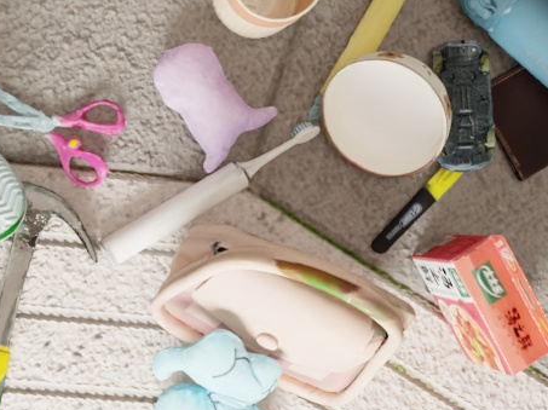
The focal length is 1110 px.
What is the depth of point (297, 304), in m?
0.831
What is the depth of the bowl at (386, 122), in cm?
97.4
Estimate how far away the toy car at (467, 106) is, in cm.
100.3
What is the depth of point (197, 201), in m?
0.962
